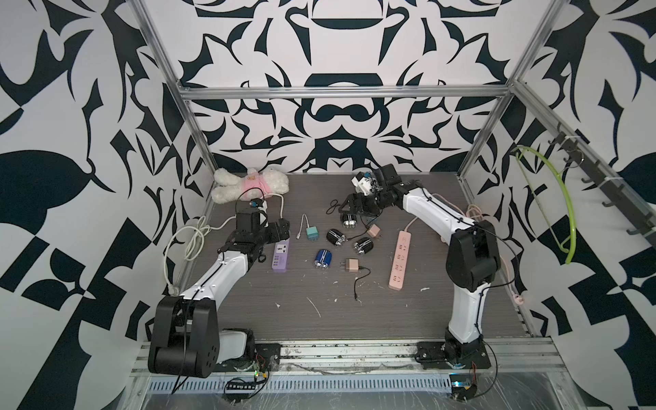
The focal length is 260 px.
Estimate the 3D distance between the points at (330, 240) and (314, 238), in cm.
6.2
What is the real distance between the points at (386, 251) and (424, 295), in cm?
19.3
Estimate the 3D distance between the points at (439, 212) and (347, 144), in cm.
63.8
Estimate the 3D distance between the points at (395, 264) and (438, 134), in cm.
59.5
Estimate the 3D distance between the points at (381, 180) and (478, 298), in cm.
38.5
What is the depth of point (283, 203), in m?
1.097
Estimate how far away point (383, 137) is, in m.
1.110
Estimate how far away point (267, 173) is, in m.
1.075
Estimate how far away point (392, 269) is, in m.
0.904
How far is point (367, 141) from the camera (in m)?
1.135
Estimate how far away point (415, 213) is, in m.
0.658
